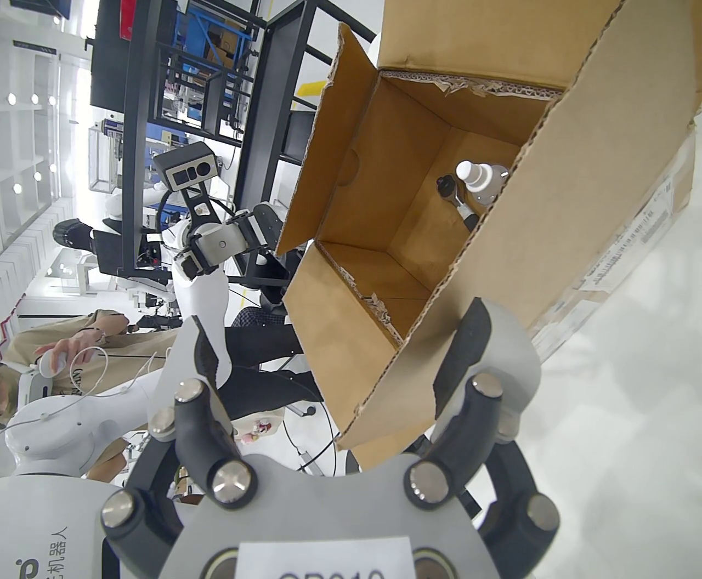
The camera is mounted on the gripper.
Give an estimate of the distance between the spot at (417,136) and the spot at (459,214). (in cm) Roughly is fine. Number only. 13
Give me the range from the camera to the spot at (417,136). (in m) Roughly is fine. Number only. 0.38
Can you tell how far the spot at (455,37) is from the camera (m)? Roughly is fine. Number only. 0.20
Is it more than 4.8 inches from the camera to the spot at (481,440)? no
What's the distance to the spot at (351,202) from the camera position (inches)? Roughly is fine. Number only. 16
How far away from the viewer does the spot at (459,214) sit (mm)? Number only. 381
